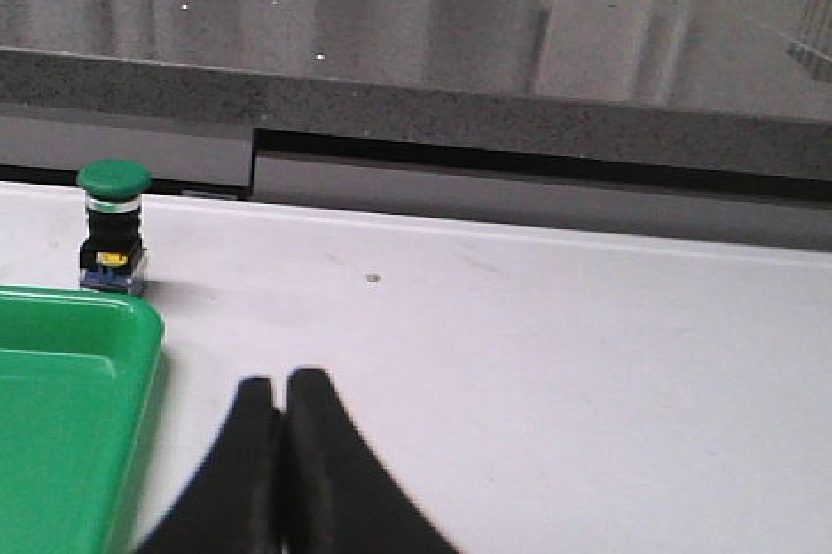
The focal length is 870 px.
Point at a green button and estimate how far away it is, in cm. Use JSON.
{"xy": [107, 178], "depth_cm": 46.6}
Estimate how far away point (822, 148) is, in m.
0.59
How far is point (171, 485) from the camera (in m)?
0.37
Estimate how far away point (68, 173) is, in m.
0.63
